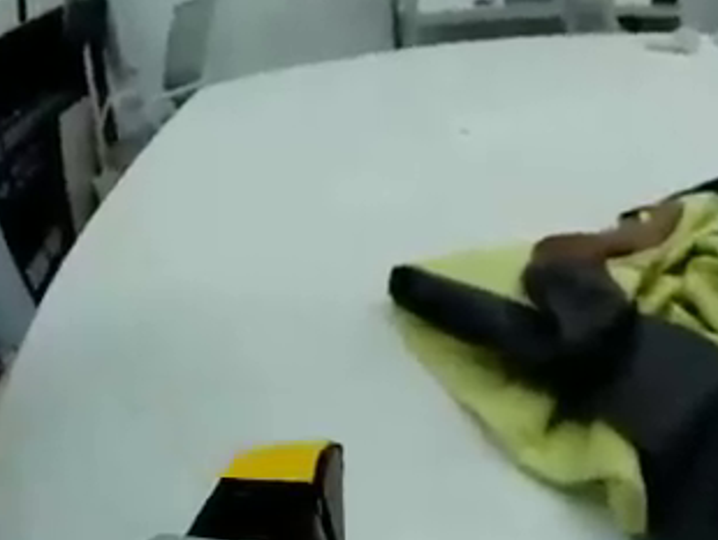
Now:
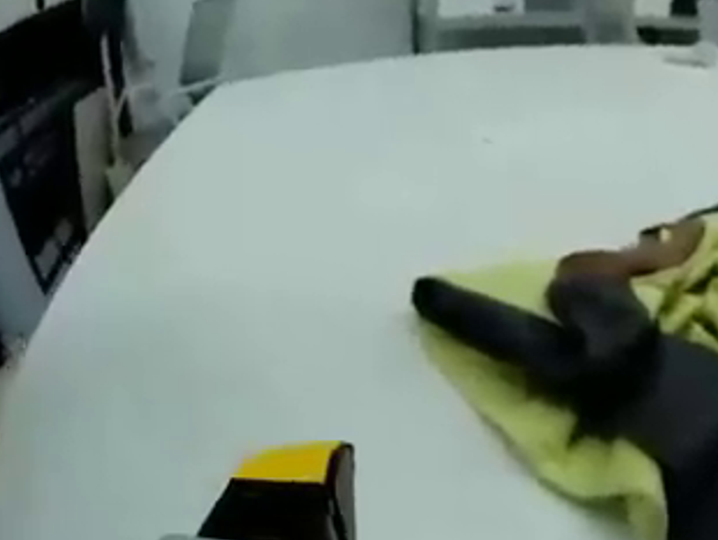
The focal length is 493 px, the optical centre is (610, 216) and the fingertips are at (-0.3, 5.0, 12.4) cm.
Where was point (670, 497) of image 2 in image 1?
[648, 480]
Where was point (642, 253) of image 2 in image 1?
[620, 235]
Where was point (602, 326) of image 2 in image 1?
[577, 309]
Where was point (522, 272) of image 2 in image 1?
[497, 257]
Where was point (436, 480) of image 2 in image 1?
[416, 470]
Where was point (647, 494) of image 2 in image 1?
[625, 478]
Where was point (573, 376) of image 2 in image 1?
[548, 359]
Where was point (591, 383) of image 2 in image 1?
[567, 365]
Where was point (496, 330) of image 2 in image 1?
[473, 316]
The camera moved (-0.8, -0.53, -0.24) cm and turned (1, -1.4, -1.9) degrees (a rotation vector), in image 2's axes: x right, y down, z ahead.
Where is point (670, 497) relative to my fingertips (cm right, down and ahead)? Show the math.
Same point in image 1: (648, 480)
Lens distortion: too large to triangulate
Estimated depth ≈ 17.0 cm
Right of the camera ≈ 2.4 cm
Down from the camera ≈ 11.0 cm
Offset = (right, down, depth) - fingertips = (2.4, 11.0, 17.0) - (-0.3, 5.0, 12.4) = (2.7, 6.0, 4.6) cm
Is that point where the fingertips would close? no
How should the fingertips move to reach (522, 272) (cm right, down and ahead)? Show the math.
Same point in image 1: (497, 257)
Lens distortion: too large to triangulate
Estimated depth ≈ 28.8 cm
Right of the camera = (x - centre x) * depth / focal length = (522 - 610) * 28.8 / 493 = -5.1 cm
Down from the camera = (y - centre y) * depth / focal length = (272 - 216) * 28.8 / 493 = 3.3 cm
Offset = (right, down, depth) - fingertips = (-5.1, 3.3, 28.8) - (-0.3, 5.0, 12.4) = (-4.8, -1.7, 16.4) cm
Is that point where the fingertips would close? no
